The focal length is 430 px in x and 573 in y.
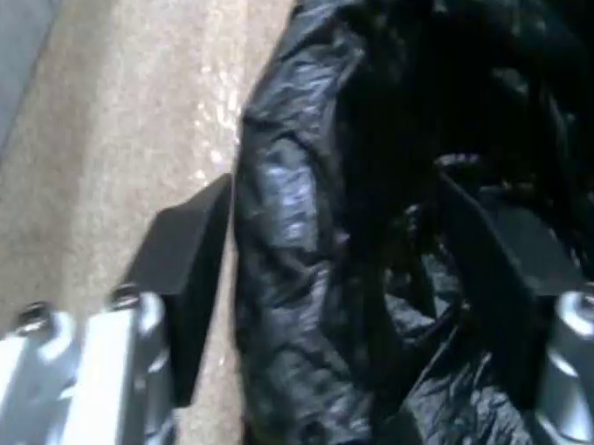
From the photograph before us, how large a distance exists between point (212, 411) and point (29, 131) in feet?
0.88

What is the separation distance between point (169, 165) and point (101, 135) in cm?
7.2

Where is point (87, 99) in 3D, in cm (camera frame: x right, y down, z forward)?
(-20.4, -9.0, 41.5)

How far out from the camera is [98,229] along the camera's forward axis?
377 mm

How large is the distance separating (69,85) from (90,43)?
0.04 meters

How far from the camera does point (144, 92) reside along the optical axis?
0.42 m

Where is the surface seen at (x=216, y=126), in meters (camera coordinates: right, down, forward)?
(-0.077, -0.069, 0.406)

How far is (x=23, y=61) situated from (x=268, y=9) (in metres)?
0.24

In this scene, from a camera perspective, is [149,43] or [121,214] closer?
[121,214]

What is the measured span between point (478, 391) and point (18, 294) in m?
0.37

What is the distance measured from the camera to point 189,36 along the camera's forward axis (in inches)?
17.15

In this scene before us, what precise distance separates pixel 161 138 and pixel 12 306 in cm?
16.2

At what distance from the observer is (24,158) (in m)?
0.40

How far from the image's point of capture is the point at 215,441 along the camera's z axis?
0.33m

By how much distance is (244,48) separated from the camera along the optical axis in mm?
430

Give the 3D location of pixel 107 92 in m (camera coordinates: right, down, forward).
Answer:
(-0.186, -0.096, 0.418)

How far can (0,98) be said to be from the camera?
382 millimetres

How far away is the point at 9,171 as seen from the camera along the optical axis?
393mm

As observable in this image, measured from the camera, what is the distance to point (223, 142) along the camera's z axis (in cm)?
40.1
